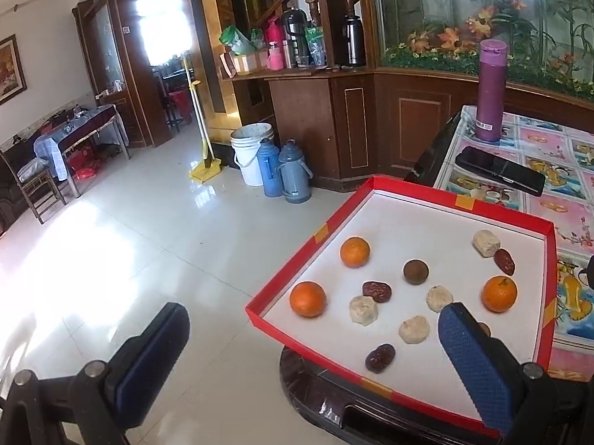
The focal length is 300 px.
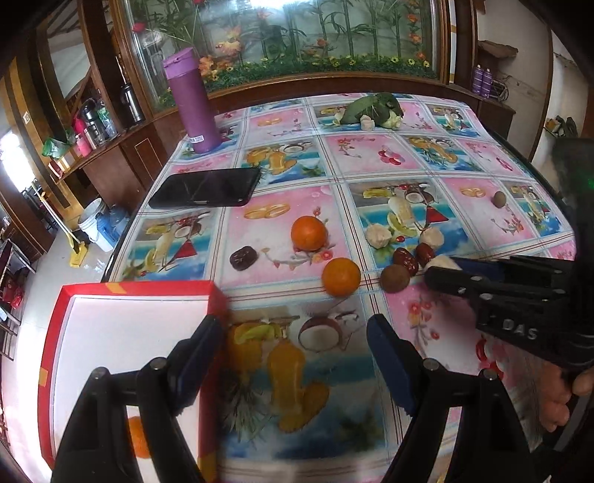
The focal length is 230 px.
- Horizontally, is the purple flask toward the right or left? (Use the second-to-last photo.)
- Right
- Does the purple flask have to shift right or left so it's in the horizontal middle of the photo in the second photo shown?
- Right
